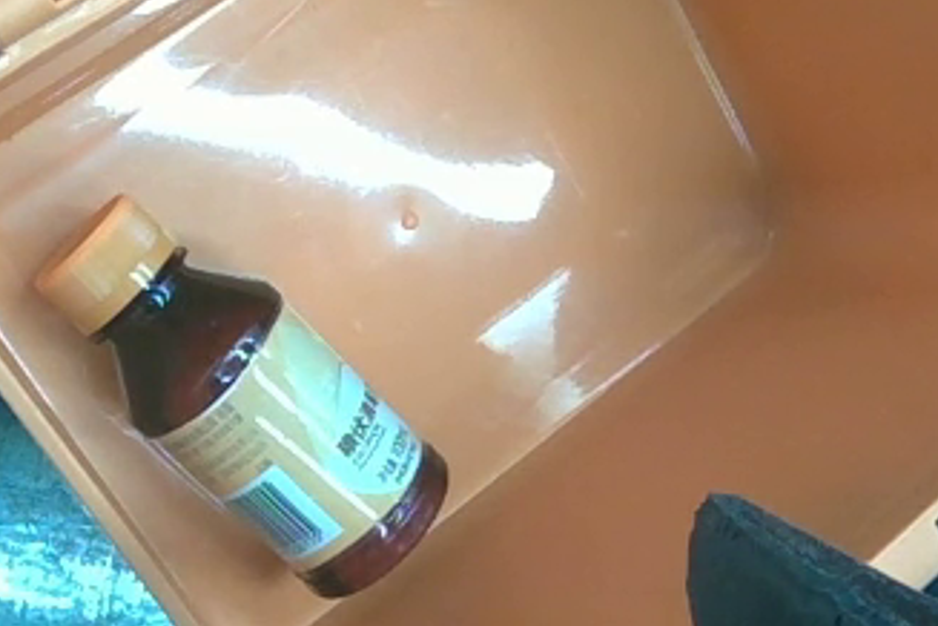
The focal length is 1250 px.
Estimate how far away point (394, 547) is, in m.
0.28
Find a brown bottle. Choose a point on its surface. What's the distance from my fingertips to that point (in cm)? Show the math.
Where the fingertips would meet: pixel (322, 516), depth ≈ 14.9 cm
Brown bottle: pixel (250, 400), depth ≈ 26.2 cm
Ahead = object depth − fingertip depth = 26.2 − 14.9 = 11.3 cm
Right of the fingertips ≈ -1.7 cm
Down from the fingertips ≈ -1.1 cm
Straight-line distance = √(ahead² + right² + down²) = √(11.3² + (-1.7)² + (-1.1)²) = 11.5 cm
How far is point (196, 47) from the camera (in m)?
0.30
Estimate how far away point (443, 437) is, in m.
0.33
